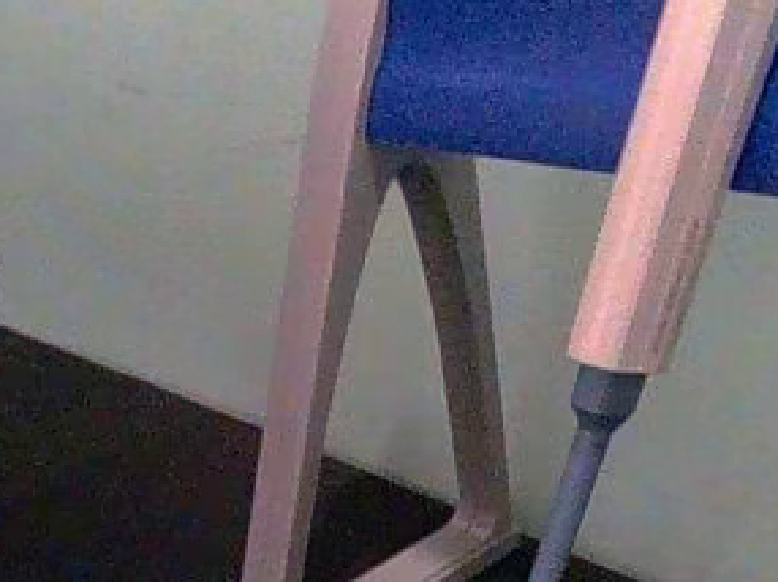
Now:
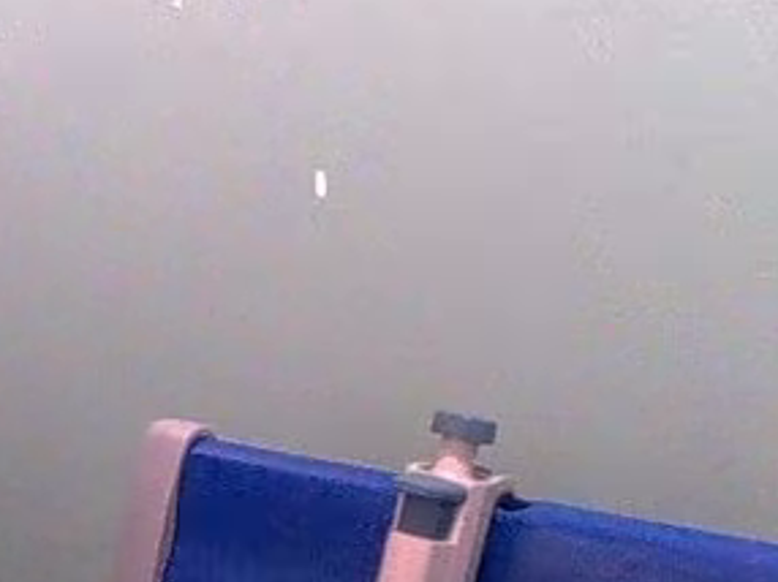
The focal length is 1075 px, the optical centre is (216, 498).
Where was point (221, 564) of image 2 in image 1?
[440, 74]
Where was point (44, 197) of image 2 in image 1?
out of view
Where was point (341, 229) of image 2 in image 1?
out of view
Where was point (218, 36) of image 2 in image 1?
out of view
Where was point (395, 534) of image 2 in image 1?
out of view
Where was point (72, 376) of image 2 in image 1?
out of view
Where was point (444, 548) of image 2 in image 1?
out of view
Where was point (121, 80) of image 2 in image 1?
out of view
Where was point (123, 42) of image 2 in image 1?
out of view
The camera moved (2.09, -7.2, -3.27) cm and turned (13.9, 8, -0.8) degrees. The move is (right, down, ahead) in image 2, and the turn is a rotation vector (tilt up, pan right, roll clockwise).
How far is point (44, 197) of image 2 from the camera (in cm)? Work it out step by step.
Match in image 1: out of view, so can't triangulate
Depth ≈ 57.1 cm
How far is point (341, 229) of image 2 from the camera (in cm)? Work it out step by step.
Match in image 1: out of view, so can't triangulate
Depth ≈ 45.5 cm
